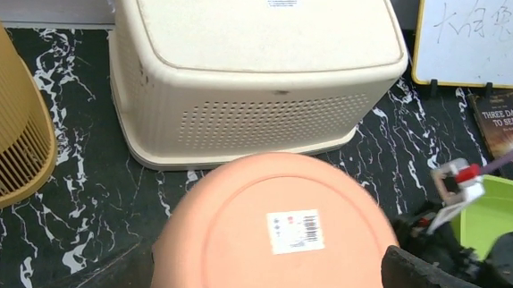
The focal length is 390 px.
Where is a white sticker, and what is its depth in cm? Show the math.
Position in the image: (294, 225)
Opposite edges: (270, 234), (321, 228)
Apparent size = sqrt((321 - 270)**2 + (234 - 228)**2) = 51 px
True size ~ 4.1 cm
Depth = focal length * true size / apparent size = 390 * 4.1 / 51 = 31.4 cm
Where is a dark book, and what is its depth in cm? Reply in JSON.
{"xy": [507, 122], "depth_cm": 79.4}
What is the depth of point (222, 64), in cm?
39.5
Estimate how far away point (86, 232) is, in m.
0.49
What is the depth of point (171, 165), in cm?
53.0
